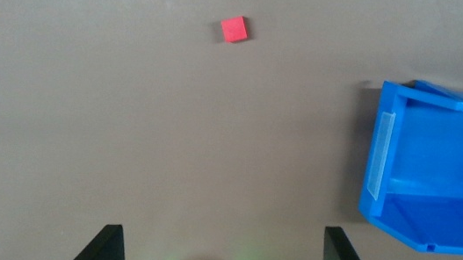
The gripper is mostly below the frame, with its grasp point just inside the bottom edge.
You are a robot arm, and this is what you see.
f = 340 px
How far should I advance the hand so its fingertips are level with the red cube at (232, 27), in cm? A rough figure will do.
Approximately 39 cm
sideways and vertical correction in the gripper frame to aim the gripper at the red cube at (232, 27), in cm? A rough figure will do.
Left: 1 cm / up: 17 cm
